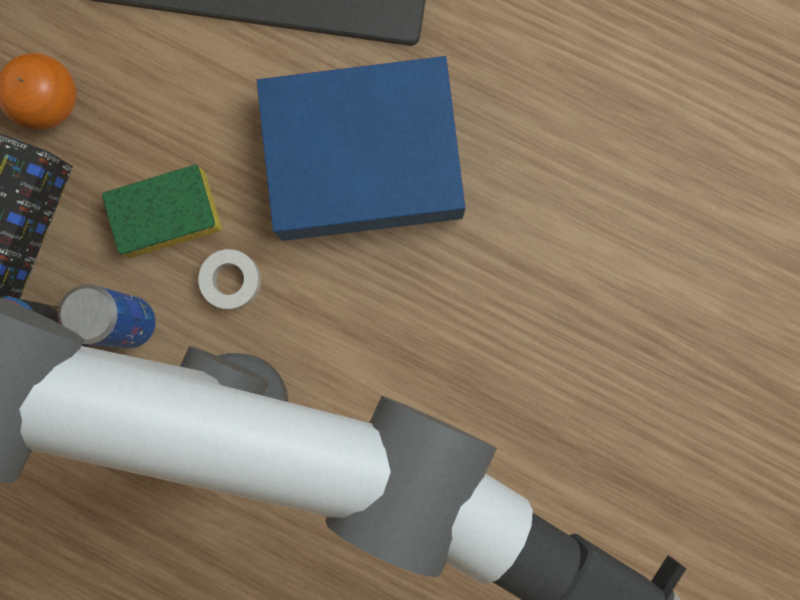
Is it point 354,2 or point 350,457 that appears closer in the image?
point 350,457

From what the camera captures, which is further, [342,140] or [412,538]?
[342,140]

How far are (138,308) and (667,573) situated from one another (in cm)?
54.9

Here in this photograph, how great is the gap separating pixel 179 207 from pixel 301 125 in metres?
0.147

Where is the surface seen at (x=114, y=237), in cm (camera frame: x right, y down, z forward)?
(-28.2, -6.2, 96.7)

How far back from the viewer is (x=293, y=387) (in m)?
0.987

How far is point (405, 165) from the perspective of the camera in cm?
93.7

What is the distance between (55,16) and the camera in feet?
3.358

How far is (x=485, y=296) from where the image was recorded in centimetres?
99.0

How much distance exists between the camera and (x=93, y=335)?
0.861 meters

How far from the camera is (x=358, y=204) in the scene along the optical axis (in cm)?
93.5

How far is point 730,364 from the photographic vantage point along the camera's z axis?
3.214 ft

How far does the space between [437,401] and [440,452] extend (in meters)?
0.427

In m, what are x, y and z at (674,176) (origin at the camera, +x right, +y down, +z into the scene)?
(0.279, -0.126, 0.996)

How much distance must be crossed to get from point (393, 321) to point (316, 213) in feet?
0.455

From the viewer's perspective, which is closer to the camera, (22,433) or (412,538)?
(22,433)

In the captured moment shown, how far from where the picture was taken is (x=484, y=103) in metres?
1.006
